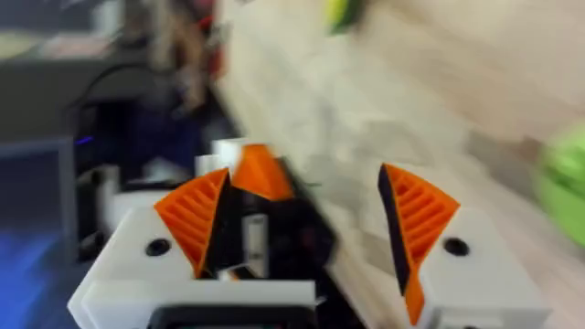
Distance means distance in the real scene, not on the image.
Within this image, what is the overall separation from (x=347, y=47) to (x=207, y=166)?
22.1cm

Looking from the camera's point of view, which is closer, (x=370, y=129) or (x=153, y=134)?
(x=370, y=129)

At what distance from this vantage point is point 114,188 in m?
0.34

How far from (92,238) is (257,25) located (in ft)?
1.52

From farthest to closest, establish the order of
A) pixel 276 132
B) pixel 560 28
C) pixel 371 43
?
pixel 276 132 → pixel 371 43 → pixel 560 28

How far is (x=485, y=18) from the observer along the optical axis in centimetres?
25.9

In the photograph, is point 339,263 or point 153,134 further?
point 153,134

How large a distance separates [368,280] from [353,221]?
0.08m

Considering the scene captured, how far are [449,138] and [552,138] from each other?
3.19 inches

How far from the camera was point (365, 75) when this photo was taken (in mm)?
388

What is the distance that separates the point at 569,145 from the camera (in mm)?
208

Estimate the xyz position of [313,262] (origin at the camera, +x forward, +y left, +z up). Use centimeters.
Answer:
(52.8, -2.7, -16.3)

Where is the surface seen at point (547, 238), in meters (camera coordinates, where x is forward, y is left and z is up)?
(0.243, -0.183, -0.057)

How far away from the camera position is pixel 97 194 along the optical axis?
336mm

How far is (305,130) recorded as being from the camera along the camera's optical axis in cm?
51.8

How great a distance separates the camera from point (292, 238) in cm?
53.5

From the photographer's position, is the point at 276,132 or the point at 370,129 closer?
the point at 370,129

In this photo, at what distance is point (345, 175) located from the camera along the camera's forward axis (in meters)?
0.44

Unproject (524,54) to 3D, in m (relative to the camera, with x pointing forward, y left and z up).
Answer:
(0.239, -0.163, 0.076)

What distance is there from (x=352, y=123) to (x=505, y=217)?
7.93 inches

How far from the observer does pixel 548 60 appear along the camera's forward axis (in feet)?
0.74

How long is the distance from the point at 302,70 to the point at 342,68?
0.324 feet

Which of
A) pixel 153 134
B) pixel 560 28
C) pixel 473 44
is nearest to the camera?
pixel 560 28
